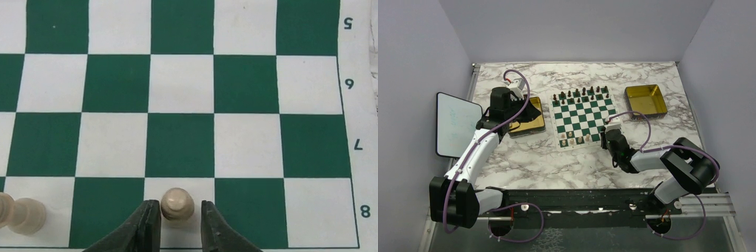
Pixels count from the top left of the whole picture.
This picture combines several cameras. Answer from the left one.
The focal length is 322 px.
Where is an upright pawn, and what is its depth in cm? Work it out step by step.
Position in the image: (177, 202)
Opposite edges: (177, 188), (177, 222)
Size in the image = 222 - 188 = 34 px
Physical size: about 1.7 cm
Distance = focal length * physical size / size in the image = 322 * 1.7 / 34 = 16.1 cm
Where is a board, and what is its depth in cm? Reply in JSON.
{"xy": [111, 84], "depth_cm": 18.3}
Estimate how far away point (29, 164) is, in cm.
17.1
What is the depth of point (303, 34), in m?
0.194
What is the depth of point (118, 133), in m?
0.176
